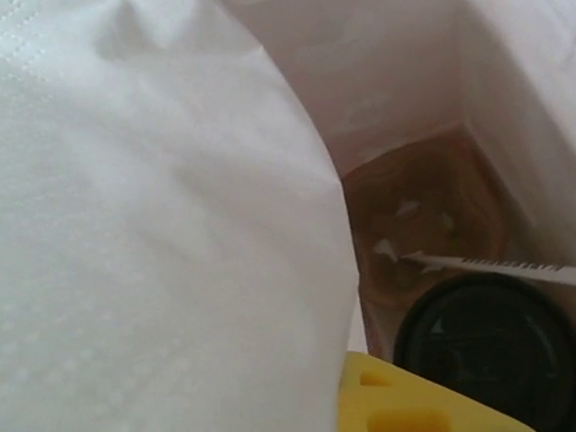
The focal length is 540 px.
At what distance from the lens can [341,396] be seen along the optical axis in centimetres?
7.4

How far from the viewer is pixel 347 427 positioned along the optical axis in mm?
67

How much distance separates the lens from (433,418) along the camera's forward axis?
0.071 m

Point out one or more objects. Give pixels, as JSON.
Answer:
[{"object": "takeout coffee", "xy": [491, 356]}, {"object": "wrapped straw", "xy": [524, 269]}, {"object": "napkin", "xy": [54, 188]}, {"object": "bag", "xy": [496, 24]}]

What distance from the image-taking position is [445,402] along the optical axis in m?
0.073

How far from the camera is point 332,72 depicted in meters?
0.246

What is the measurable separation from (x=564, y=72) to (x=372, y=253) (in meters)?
0.225

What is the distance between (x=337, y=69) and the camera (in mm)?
245

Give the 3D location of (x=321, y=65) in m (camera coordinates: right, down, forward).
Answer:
(0.015, -0.068, 0.238)

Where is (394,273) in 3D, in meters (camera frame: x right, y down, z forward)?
(0.075, 0.040, 0.378)

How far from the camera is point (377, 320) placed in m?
0.372

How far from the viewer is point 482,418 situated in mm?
68
